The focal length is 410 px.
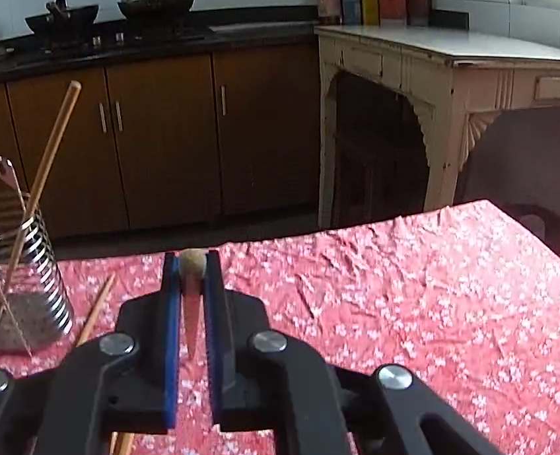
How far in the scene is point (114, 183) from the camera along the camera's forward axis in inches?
55.82

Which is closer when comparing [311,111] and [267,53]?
[267,53]

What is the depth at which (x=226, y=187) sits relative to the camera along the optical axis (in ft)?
5.16

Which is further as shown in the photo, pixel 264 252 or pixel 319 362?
pixel 264 252

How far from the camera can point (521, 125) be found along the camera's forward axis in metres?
1.37

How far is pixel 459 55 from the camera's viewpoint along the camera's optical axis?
2.267ft

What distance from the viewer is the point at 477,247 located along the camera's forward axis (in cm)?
48.7

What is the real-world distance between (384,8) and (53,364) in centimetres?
185.6

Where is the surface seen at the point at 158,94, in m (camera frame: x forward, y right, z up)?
(1.302, -0.412, 0.459)

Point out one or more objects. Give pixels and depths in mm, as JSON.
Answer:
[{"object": "tablecloth", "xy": [424, 329], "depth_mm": 371}]

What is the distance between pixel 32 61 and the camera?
3.884ft

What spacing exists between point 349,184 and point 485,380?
1.19m

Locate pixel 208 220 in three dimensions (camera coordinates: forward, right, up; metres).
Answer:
(1.626, -0.288, 0.029)

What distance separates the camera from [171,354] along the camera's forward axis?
0.08m

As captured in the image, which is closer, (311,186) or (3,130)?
(3,130)

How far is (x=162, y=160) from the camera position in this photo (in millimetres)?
1429

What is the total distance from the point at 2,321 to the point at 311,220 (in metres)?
1.46

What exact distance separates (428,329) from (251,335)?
33.0 cm
